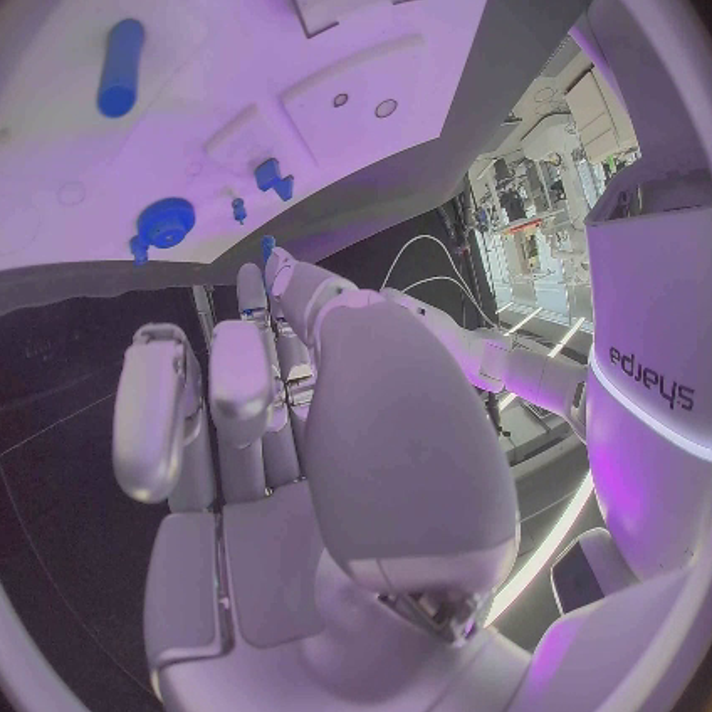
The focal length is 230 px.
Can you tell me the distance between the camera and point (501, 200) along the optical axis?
8.195ft

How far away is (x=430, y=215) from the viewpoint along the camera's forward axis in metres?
0.676

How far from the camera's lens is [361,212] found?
1.449 ft

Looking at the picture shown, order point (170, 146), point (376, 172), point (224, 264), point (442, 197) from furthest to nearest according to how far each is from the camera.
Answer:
1. point (442, 197)
2. point (224, 264)
3. point (376, 172)
4. point (170, 146)

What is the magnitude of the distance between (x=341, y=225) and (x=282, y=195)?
0.290 metres

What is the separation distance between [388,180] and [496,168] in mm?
3208

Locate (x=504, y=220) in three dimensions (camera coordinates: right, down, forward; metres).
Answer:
(2.094, -1.461, 2.547)

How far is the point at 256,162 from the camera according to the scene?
0.519ft

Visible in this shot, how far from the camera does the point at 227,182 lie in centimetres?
16.6

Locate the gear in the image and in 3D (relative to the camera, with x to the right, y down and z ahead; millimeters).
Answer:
(163,220), at (-173, -97, 143)

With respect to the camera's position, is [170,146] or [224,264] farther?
[224,264]

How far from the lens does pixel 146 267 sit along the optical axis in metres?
0.212

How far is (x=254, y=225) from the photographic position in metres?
0.283

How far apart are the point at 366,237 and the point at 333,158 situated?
0.483 metres

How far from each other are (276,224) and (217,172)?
17.1 centimetres

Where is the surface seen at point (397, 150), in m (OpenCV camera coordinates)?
(0.057, -0.212, 0.243)

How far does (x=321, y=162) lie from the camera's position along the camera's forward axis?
208mm

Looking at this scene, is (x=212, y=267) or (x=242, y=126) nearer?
(x=242, y=126)
